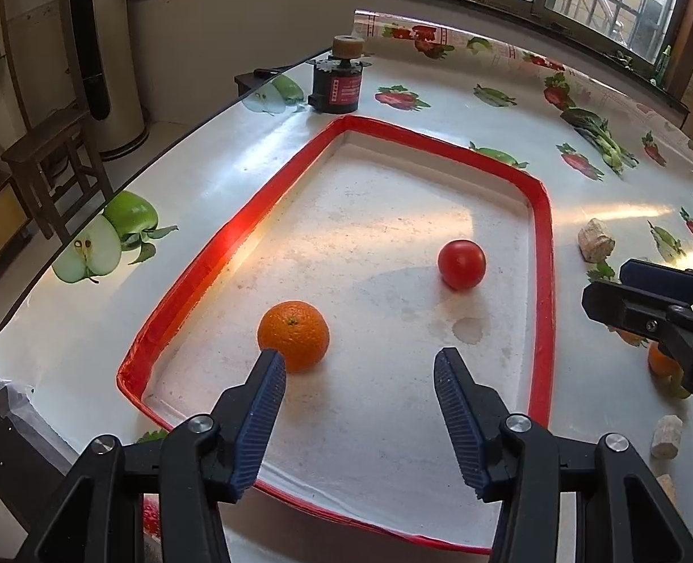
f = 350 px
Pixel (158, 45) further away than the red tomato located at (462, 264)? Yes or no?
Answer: yes
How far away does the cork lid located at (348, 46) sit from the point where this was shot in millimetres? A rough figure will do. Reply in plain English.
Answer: Relative to the camera, the cork lid located at (348, 46) sits at a depth of 318mm.
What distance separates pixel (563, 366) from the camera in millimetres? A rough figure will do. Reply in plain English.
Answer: The distance from the camera to pixel (563, 366) comes out to 197mm.
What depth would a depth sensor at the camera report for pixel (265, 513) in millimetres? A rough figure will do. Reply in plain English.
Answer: Seen from the camera, pixel (265, 513) lies at a depth of 133mm.
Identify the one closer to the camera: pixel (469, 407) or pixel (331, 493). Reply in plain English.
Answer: In the comparison between pixel (469, 407) and pixel (331, 493), the closer to the camera is pixel (469, 407).
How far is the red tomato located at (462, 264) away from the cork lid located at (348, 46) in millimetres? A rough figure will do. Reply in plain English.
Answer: Taking depth into account, the red tomato located at (462, 264) and the cork lid located at (348, 46) are 276mm apart.
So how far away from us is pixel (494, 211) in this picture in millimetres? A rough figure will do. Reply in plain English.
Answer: From the lens, pixel (494, 211) is about 285mm away.
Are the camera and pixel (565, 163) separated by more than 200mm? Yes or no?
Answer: yes
